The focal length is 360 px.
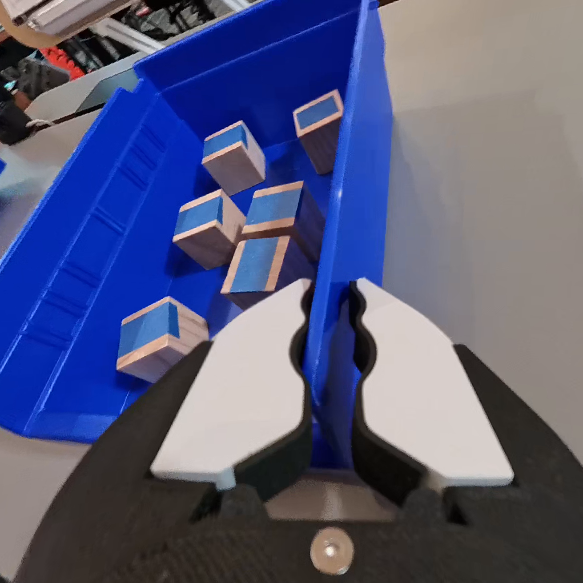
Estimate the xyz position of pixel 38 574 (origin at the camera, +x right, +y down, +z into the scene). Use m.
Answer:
(-0.035, 0.040, 0.054)

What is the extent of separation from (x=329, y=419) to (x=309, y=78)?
0.275 meters

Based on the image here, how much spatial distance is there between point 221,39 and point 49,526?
32.3 centimetres

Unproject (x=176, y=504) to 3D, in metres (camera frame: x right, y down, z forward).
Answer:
(-0.019, 0.035, 0.061)

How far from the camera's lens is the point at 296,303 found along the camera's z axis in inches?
4.41

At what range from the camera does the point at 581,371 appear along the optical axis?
14.5 centimetres

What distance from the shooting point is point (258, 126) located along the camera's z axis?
1.097ft

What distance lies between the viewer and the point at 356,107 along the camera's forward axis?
0.162 metres

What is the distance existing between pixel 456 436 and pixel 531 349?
12.5 centimetres

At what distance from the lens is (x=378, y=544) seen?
0.161 feet

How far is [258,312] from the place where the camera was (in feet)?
0.359

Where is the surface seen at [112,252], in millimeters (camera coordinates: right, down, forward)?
(-128, -28, 281)

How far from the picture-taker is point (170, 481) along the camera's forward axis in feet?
0.214

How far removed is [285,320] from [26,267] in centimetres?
20.7

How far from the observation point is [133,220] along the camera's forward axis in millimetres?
296

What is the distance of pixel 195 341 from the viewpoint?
0.242 m
